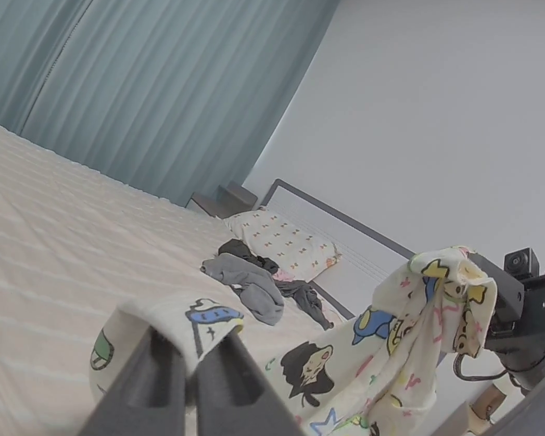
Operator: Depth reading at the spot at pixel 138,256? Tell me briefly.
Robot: The depth of the spot at pixel 138,256 is 0.73 meters.
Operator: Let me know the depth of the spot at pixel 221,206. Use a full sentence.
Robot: The spot at pixel 221,206 appears at a camera distance of 2.10 meters.
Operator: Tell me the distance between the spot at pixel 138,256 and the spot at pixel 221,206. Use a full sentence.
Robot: The segment joining the spot at pixel 138,256 and the spot at pixel 221,206 has a length of 1.38 meters.
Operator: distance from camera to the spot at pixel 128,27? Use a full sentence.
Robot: From where the picture was taken, the spot at pixel 128,27 is about 1.07 meters away.
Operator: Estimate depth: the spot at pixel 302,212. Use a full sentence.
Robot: Seen from the camera, the spot at pixel 302,212 lies at a depth of 1.83 meters.
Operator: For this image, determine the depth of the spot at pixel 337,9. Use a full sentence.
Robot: From the lens, the spot at pixel 337,9 is about 2.09 meters away.
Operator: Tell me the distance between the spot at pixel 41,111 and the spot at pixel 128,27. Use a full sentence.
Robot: The 3D distance between the spot at pixel 41,111 and the spot at pixel 128,27 comes to 0.68 meters.
